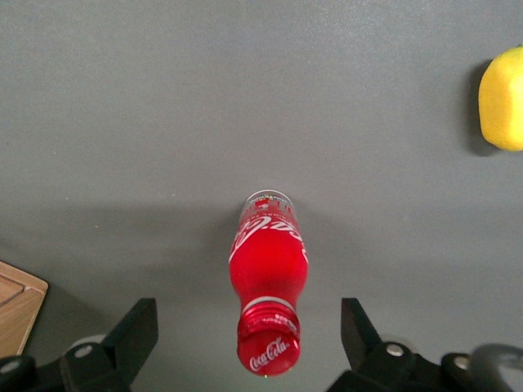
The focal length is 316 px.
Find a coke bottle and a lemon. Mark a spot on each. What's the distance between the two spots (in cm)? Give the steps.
Coke bottle: pixel (268, 265), depth: about 18.3 cm
Lemon: pixel (504, 98), depth: about 25.0 cm
Gap in the image plane: about 22.4 cm
Depth gap = 25.0 - 18.3 = 6.7 cm
Straight-line distance = sqrt(gap in the image plane^2 + depth gap^2) = sqrt(22.4^2 + 6.7^2) = 23.4 cm
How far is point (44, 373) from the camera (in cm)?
9.6
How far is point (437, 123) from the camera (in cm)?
29.2
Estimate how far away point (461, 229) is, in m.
0.318
